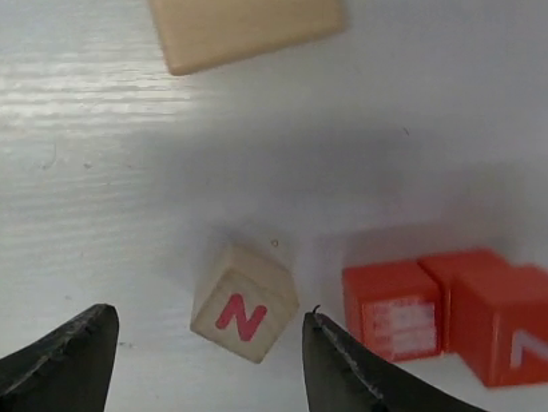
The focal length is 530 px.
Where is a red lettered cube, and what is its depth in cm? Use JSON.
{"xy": [516, 320], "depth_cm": 15.6}
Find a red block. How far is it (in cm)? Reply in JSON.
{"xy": [443, 266], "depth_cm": 19.9}
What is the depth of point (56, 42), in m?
0.185
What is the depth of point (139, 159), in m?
0.199
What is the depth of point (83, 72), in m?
0.189
